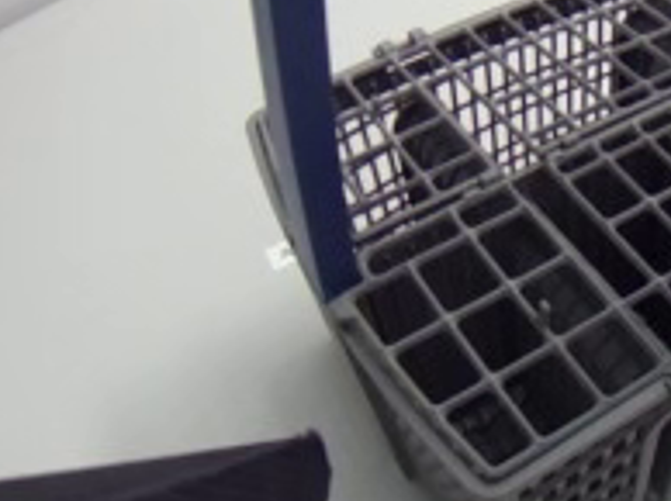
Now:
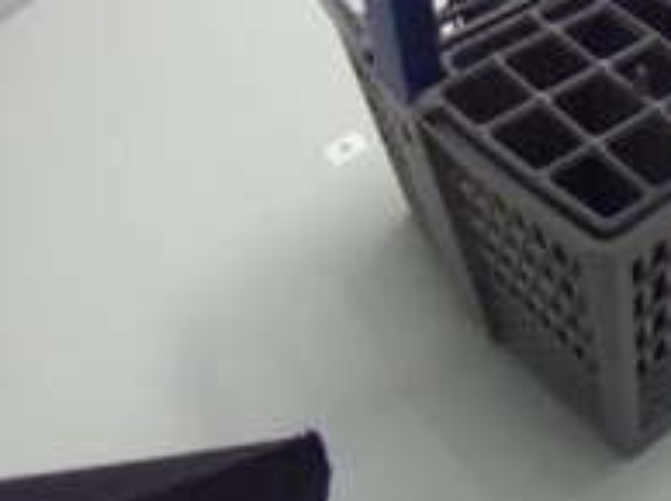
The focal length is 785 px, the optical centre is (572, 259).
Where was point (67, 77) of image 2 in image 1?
[28, 127]
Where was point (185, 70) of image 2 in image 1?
[141, 140]
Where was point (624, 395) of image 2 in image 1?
out of view
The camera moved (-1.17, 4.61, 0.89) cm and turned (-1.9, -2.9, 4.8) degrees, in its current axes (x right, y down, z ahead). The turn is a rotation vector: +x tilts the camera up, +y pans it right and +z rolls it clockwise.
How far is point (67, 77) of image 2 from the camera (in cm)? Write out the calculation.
Match in image 1: (28, 127)
Lens distortion: too large to triangulate
Depth ≈ 41.8 cm
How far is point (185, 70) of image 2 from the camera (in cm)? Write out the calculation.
Match in image 1: (141, 140)
Lens distortion: too large to triangulate
Depth ≈ 40.1 cm
